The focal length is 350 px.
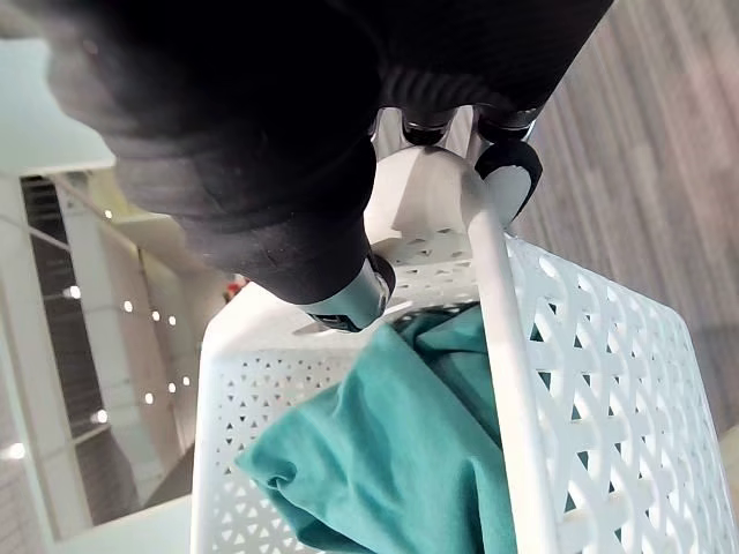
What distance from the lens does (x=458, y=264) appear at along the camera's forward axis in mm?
134

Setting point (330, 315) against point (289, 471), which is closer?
point (330, 315)

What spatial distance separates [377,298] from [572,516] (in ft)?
0.24

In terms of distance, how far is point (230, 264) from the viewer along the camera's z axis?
0.236 ft

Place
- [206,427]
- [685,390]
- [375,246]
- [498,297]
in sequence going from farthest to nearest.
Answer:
[206,427]
[685,390]
[375,246]
[498,297]

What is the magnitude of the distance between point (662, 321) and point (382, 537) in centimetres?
17.3

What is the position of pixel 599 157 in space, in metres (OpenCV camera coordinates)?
(0.486, -0.268, 0.709)

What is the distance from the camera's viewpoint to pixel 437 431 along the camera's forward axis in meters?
0.14

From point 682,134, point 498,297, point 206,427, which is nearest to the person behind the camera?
point 498,297

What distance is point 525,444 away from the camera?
7.9 centimetres

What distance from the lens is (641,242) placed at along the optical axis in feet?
2.20

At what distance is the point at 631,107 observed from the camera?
63.6 centimetres

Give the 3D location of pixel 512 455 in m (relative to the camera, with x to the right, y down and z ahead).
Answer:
(0.035, 0.038, 0.081)

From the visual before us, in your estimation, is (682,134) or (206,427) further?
(682,134)

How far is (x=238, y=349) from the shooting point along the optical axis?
0.24 m

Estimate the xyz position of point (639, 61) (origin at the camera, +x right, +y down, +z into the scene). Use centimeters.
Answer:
(48.9, -40.0, 60.5)

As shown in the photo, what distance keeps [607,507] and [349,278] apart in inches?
3.69

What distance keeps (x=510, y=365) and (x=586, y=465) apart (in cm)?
4.5

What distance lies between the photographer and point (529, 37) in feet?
0.21

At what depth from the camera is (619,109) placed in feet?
2.15

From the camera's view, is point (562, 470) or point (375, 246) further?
point (375, 246)

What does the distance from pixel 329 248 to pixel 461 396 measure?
111 mm

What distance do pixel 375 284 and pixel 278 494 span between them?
6.71 inches
